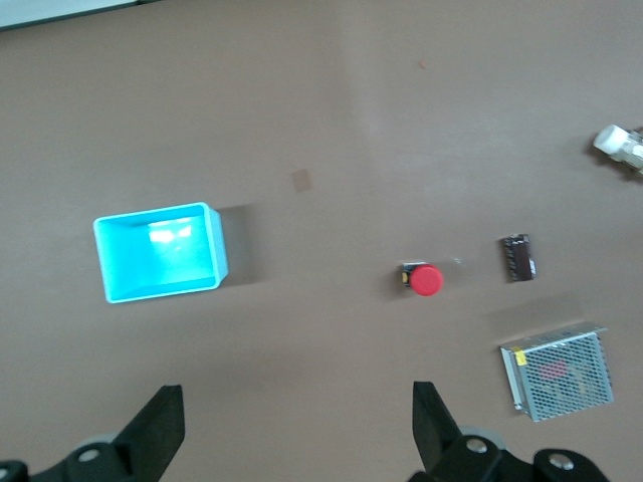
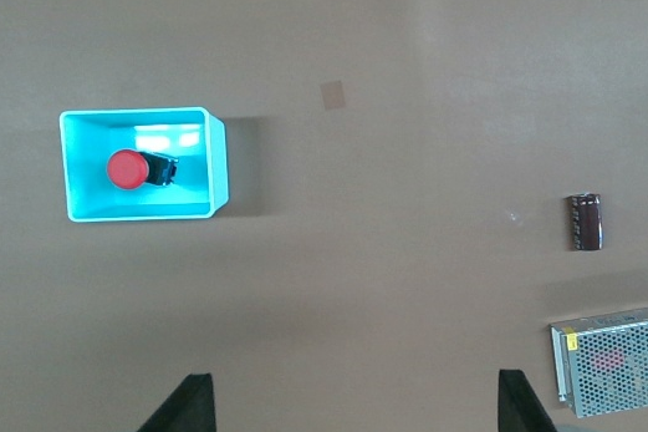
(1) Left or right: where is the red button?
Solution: Left.
